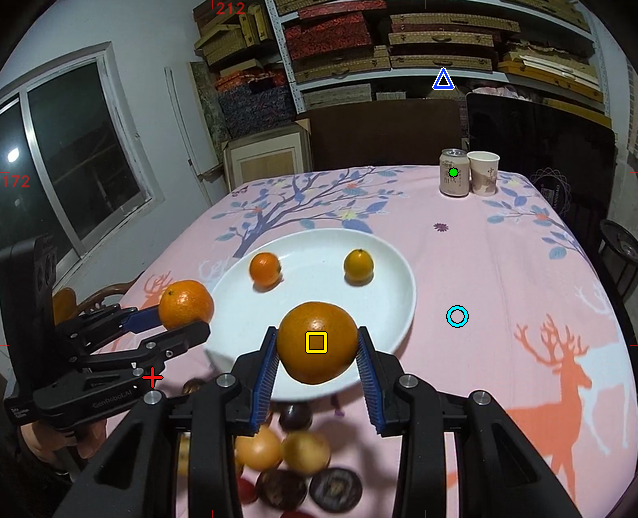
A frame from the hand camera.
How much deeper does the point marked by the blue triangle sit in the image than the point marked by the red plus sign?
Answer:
0.845 m.
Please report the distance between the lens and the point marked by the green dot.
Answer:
0.424 m.
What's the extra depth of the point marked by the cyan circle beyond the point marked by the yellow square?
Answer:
0.147 m.
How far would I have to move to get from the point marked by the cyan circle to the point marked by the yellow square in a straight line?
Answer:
0.217 m.
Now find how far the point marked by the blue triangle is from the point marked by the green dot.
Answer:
1.032 m.
